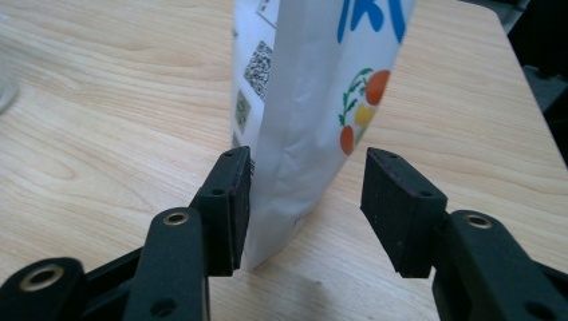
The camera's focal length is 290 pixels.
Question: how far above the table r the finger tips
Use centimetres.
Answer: The tips are 4.2 cm up.

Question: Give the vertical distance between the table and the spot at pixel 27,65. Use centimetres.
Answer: It's 0.0 cm up.

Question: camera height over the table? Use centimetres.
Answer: It's 12.9 cm up.

